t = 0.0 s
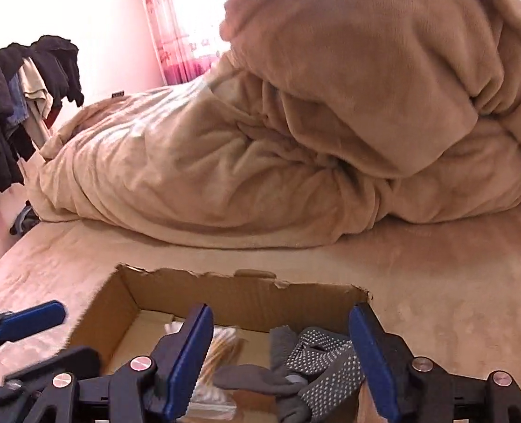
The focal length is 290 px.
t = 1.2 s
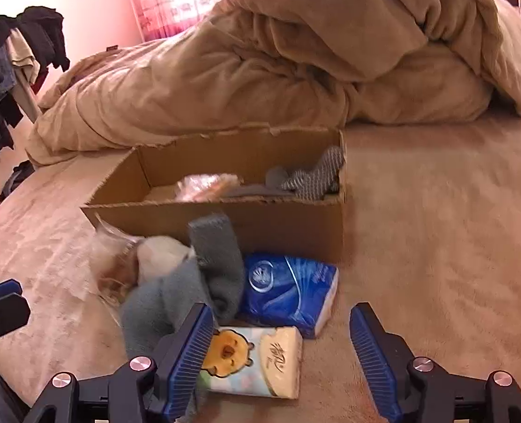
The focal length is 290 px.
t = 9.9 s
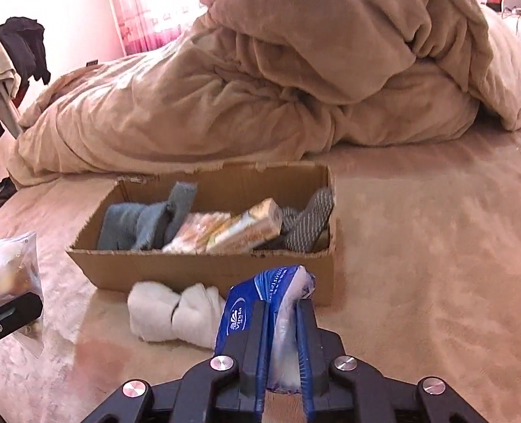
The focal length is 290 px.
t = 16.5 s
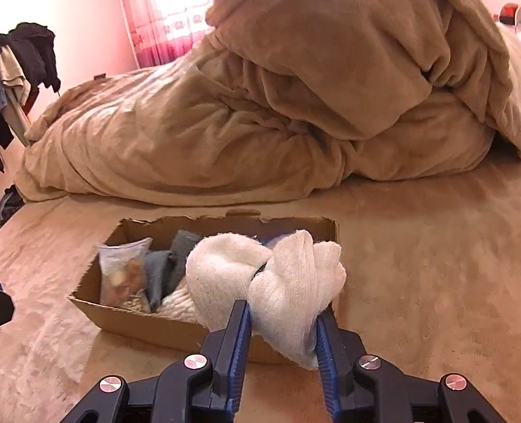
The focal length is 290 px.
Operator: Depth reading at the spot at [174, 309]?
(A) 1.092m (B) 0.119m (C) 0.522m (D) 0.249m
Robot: D
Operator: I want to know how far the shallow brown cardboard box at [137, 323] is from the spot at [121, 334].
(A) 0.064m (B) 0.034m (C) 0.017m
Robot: A
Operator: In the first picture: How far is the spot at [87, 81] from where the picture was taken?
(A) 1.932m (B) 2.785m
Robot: A
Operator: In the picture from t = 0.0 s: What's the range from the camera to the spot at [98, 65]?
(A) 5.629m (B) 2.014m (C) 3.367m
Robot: B
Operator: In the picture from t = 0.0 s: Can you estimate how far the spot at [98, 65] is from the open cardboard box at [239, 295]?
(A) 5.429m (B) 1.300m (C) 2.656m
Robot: C
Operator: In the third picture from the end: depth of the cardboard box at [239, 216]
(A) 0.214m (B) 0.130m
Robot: A
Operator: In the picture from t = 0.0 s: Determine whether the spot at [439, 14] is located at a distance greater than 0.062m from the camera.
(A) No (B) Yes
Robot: B
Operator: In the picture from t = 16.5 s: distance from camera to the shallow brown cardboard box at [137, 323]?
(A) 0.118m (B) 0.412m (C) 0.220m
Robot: C
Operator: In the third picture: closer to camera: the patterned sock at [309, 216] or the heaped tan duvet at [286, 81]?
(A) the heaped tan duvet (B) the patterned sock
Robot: B
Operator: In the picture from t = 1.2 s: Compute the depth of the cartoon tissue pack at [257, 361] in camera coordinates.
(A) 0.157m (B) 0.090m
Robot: A
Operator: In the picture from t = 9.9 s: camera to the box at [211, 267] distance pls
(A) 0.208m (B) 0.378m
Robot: A
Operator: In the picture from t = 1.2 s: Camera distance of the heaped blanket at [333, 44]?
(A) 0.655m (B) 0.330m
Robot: B
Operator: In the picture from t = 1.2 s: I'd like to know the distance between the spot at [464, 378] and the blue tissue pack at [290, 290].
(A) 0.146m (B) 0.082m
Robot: A
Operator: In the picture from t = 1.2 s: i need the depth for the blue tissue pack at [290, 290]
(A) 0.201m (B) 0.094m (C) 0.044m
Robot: A
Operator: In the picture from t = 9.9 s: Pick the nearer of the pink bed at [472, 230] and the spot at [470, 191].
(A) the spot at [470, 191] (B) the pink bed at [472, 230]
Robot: B
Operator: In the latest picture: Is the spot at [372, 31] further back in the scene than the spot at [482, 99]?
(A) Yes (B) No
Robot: B
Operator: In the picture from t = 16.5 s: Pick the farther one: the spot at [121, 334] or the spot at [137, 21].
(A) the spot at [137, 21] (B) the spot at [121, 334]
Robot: A
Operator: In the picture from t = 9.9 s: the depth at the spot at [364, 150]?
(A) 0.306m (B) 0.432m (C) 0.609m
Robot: B
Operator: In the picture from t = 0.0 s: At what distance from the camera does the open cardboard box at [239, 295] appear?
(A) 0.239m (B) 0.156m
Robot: A
